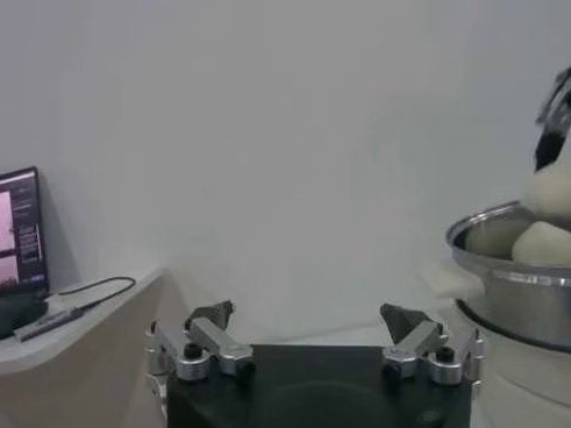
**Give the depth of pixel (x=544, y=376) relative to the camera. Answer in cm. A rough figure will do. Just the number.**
33

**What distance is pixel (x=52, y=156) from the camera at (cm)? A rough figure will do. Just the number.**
78

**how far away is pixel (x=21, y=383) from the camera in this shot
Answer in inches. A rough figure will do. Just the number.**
34

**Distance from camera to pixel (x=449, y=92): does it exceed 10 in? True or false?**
true

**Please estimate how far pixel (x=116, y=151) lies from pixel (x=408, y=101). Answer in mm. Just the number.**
568

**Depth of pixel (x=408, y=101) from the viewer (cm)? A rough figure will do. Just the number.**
69

